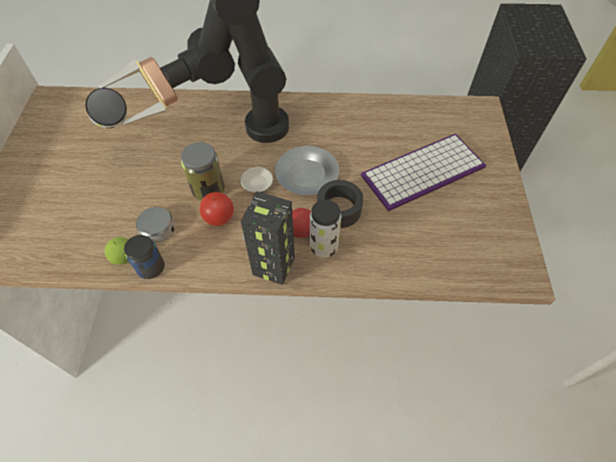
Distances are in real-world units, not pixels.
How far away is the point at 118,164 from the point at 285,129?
0.449 m

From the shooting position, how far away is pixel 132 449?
60.21 inches

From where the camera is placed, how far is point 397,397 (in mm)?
1621

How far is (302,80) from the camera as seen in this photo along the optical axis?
2551 mm

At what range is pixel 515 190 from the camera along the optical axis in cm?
115.6

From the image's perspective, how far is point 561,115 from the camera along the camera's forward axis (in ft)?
7.851

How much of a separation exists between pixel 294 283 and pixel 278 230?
8.41 inches

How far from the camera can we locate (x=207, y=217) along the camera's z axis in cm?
104.9

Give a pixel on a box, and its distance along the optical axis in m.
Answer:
[269,237], 0.856 m

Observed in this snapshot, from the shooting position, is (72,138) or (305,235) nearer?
(305,235)

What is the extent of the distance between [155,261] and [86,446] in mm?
955

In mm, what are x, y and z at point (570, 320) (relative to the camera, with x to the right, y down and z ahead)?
(1015, 348, 1775)

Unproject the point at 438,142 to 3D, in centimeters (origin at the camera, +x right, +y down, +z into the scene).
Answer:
(34.8, -23.5, 122.2)

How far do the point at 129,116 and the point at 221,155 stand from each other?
1.031ft

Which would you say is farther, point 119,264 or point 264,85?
point 264,85

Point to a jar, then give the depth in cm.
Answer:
(202, 169), 104.2 cm

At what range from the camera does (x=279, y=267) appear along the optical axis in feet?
3.098

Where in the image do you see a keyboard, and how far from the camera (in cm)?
[422, 171], 116.8 cm

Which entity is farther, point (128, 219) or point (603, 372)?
point (603, 372)

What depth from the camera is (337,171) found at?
116.7 centimetres

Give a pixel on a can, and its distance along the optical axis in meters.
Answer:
[106, 108], 1.015 meters
